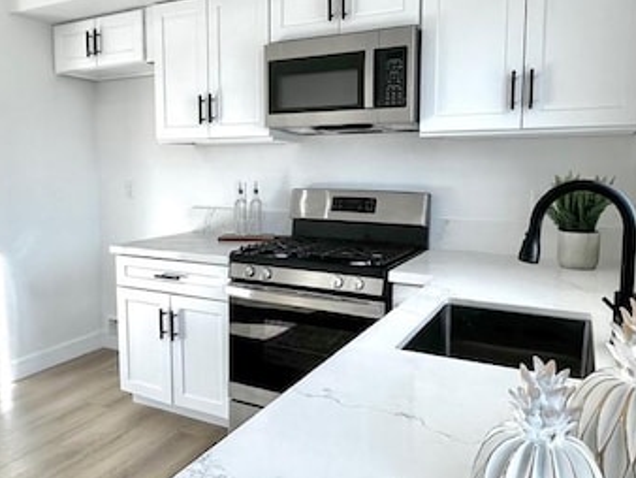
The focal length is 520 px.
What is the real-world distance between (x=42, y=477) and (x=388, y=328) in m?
1.82

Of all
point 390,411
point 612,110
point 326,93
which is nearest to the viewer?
point 390,411

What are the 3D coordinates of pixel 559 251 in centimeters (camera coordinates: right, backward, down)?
(99, -216, 5)

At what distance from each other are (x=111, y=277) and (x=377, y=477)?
11.3 ft

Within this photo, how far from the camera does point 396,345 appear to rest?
119 cm

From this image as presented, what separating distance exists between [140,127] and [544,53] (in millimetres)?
2548

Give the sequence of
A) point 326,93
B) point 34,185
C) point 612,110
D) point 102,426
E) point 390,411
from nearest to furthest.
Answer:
point 390,411
point 612,110
point 326,93
point 102,426
point 34,185

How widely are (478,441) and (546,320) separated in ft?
3.01

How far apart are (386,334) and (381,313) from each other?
0.78m

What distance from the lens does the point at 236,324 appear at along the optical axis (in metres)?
2.43

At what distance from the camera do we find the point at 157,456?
244 centimetres

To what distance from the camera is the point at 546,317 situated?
5.15 feet

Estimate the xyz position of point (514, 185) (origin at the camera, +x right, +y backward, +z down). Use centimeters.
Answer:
(91, -242, -25)

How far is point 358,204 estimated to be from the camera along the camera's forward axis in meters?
2.66

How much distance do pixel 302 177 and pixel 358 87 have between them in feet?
2.68

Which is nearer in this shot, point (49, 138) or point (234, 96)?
point (234, 96)

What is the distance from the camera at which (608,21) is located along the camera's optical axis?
6.05 ft

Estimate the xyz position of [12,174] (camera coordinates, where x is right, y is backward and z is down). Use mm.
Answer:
(-1812, -3065, -388)

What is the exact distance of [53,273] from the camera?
340cm

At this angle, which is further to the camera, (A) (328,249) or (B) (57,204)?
(B) (57,204)

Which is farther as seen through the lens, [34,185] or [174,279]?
[34,185]

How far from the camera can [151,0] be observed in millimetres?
2716

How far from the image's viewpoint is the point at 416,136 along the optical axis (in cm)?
260
